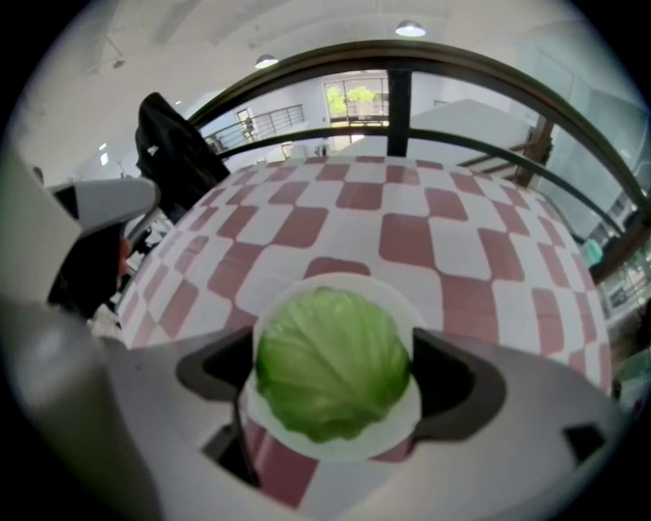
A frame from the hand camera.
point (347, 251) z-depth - 176 millimetres.
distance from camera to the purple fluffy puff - Purple fluffy puff not found.
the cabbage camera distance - 69 millimetres.
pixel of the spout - Not in view.
